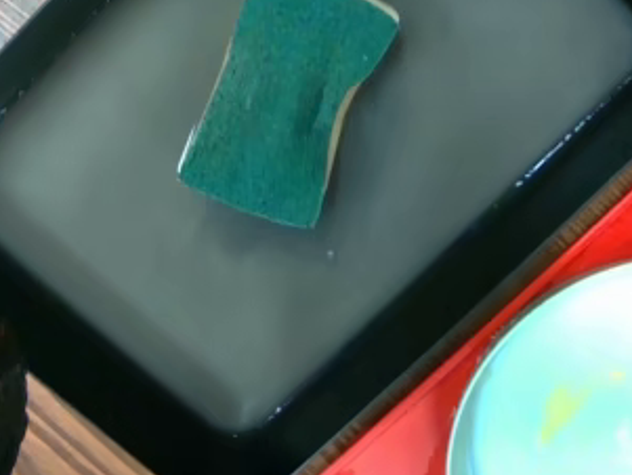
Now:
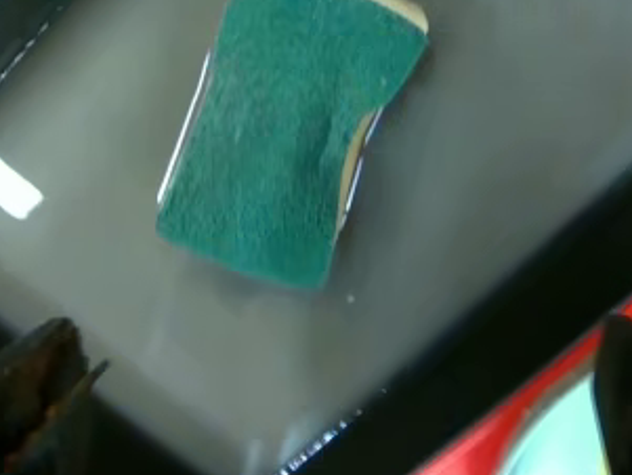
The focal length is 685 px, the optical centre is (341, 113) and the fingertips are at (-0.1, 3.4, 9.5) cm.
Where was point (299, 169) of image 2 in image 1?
[297, 130]
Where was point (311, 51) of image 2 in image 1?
[310, 33]
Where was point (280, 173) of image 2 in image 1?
[283, 131]
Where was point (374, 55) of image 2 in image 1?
[358, 37]
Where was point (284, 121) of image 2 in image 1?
[286, 88]
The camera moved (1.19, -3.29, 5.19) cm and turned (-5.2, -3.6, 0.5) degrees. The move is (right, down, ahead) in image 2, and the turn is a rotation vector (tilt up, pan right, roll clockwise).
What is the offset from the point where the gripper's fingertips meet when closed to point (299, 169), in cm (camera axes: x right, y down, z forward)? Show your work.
Same point in image 1: (297, 130)
Lens distortion: small
With the camera's turn undone = (297, 130) rotated by (5.2, 3.6, -0.5) degrees = (340, 68)
Parallax in y = 68 − 169 = -101 px
Pixels from centre = 68 − 113 = -45 px
Depth = (focal length × move down − pixels from centre × move ahead) ÷ parallax = (685 × (-3.29) − (-45) × 5.19) ÷ (-101) = (-2253.65 − (-233.55)) ÷ (-101) = -2020.1 ÷ (-101) = 20.0 cm
Right of the camera = (x − centre x) × depth ÷ focal length = (299 − 341) × 20.0 ÷ 685 = -1.2 cm
Down from the camera = (y − centre y) × depth ÷ focal length = (169 − 113) × 20.0 ÷ 685 = 1.6 cm
Offset = (right, down, depth) − fingertips = (-1.2, 1.6, 20.0) − (-0.1, 3.4, 9.5) = (-1.1, -1.8, 10.5) cm
Between the fingers? no
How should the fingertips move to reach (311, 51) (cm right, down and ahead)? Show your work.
Same point in image 1: (310, 33)
Lens distortion: small
With the camera's turn undone = (310, 33) rotated by (5.2, 3.6, -0.5) degrees = (352, -31)
Parallax in y = -31 − 51 = -82 px
Pixels from centre = -31 − 113 = -144 px
Depth = (focal length × move down − pixels from centre × move ahead) ÷ parallax = (685 × (-3.29) − (-144) × 5.19) ÷ (-82) = (-2253.65 − (-747.36)) ÷ (-82) = -1506.29 ÷ (-82) = 18.4 cm
Right of the camera = (x − centre x) × depth ÷ focal length = (311 − 341) × 18.4 ÷ 685 = -0.8 cm
Down from the camera = (y − centre y) × depth ÷ focal length = (51 − 113) × 18.4 ÷ 685 = -1.7 cm
Offset = (right, down, depth) − fingertips = (-0.8, -1.7, 18.4) − (-0.1, 3.4, 9.5) = (-0.7, -5.1, 8.9) cm
Between the fingers? no
